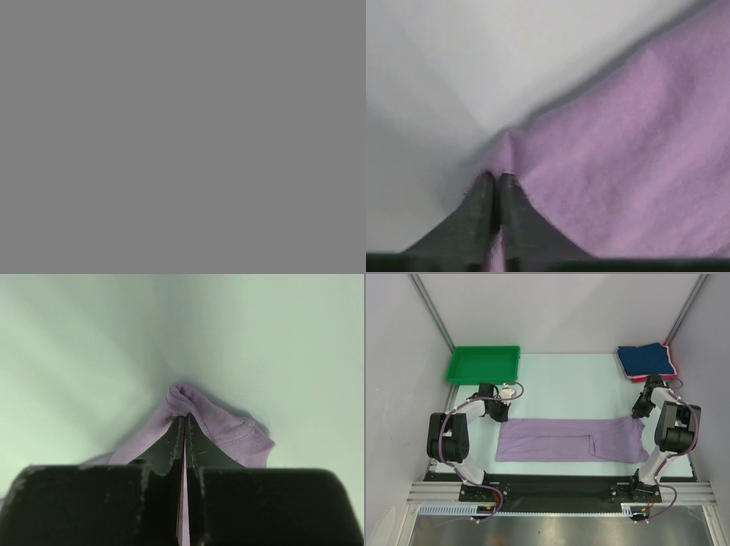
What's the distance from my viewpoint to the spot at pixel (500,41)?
5.6 inches

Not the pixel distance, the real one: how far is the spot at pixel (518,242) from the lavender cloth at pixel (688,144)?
3.7 inches

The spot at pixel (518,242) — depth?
3.4 inches

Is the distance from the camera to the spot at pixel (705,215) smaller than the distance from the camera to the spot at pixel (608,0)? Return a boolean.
False

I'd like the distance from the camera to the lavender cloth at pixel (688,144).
6.3 inches

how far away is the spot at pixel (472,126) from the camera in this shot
5.9 inches

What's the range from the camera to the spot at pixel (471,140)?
5.9 inches

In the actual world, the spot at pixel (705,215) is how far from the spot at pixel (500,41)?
4.1 inches

